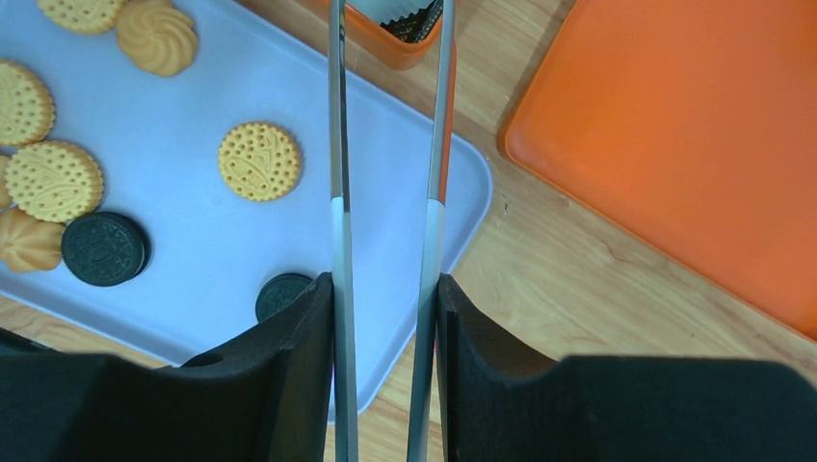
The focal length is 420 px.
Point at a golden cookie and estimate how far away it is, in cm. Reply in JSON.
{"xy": [259, 156], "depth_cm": 24.9}
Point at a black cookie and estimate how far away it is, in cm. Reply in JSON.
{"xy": [106, 245], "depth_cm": 24.9}
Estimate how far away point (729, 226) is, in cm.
30.7
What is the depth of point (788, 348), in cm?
33.7
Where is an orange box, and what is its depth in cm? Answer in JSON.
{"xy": [398, 53], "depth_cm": 21.2}
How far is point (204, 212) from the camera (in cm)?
26.2
